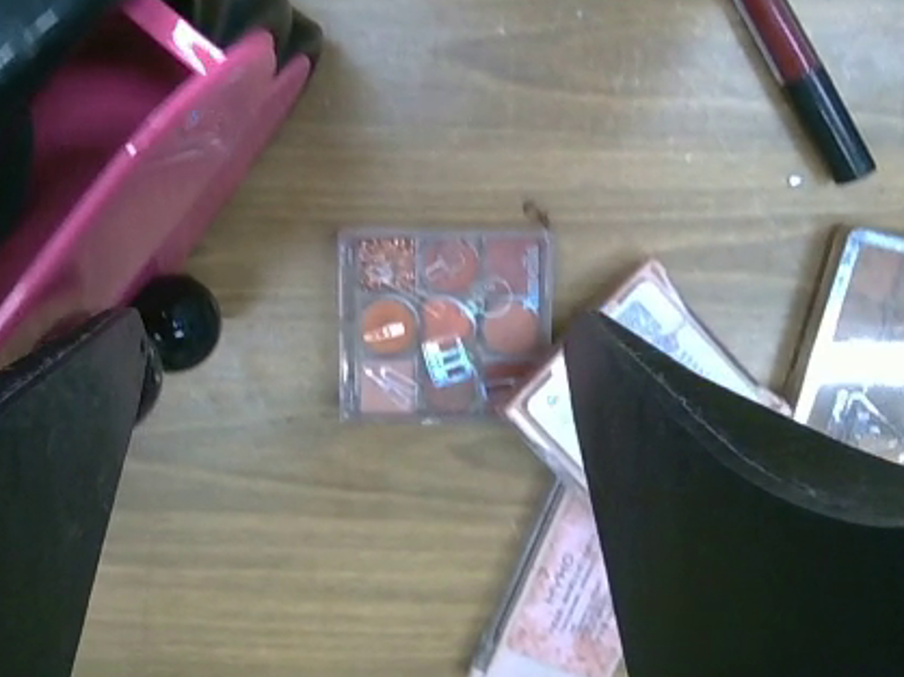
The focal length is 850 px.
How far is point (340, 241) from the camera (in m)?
0.28
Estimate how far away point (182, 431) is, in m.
0.30
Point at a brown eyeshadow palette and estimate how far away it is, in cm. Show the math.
Location: (442, 310)
Edges: (340, 325), (550, 325)
Size in the image = 550 - 340 = 210 px
True size ~ 6.9 cm
Depth = focal length * true size / size in the image = 850 * 6.9 / 210 = 27.9 cm
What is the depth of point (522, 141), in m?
0.28
